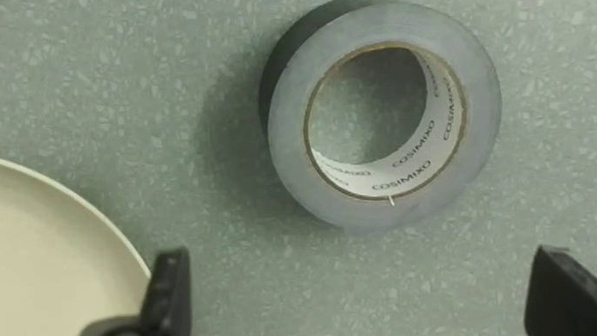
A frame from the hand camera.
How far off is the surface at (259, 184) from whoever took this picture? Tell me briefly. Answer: Looking through the camera, the surface at (259, 184) is about 15.0 in away.
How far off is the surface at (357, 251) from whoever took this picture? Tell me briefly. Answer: Looking through the camera, the surface at (357, 251) is about 15.9 in away.
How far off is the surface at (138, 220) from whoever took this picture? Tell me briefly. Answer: Looking through the camera, the surface at (138, 220) is about 14.8 in away.
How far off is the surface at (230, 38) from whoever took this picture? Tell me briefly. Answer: Looking through the camera, the surface at (230, 38) is about 13.8 in away.
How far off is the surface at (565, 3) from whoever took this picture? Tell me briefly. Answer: Looking through the camera, the surface at (565, 3) is about 14.5 in away.
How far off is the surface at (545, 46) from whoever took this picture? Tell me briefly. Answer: Looking through the camera, the surface at (545, 46) is about 14.8 in away.
